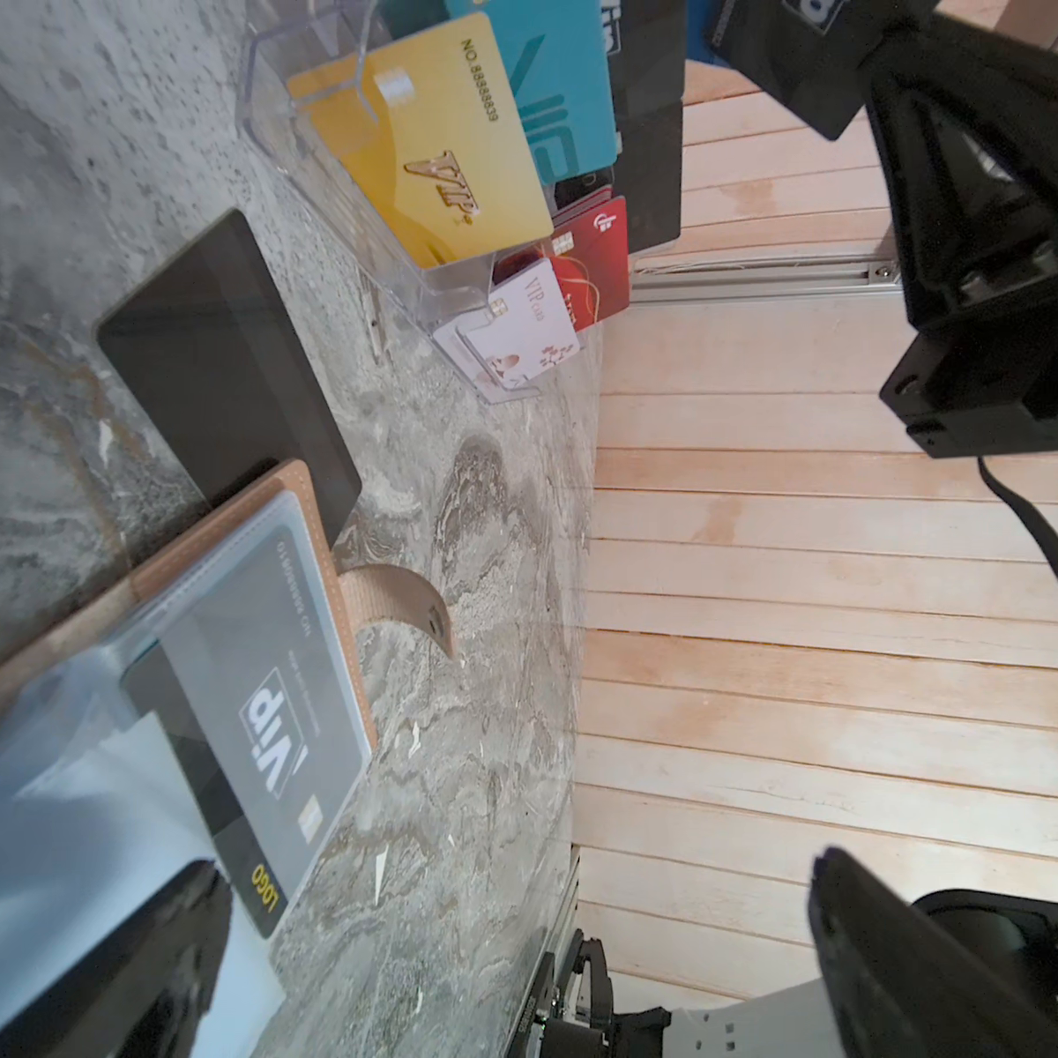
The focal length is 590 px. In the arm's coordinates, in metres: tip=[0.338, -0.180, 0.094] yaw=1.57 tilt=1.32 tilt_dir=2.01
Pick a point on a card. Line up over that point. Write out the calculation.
Card: pixel (435, 156)
Going straight down, the gripper lands at: (152, 830)
Error right in the image ≈ 0.081 m
Error up in the image ≈ 0.156 m
Image right, in the arm's axes = (cos(yaw), sin(yaw)) = (cos(1.57), sin(1.57)) = (0.001, 1.000)
Image up, in the arm's axes = (-sin(yaw), cos(yaw)) = (-1.000, 0.001)
Move = error right · image right + error up · image up = 0.081 · (0.001, 1.000) + 0.156 · (-1.000, 0.001) = (-0.156, 0.081) m
Goal = tip + move = (0.338, -0.180) + (-0.156, 0.081) = (0.182, -0.099) m
Distance to move = √((-0.156)² + 0.081²) = 0.176 m
Lined up already (within 0.02 m)? 0.176 ≥ 0.02, so no
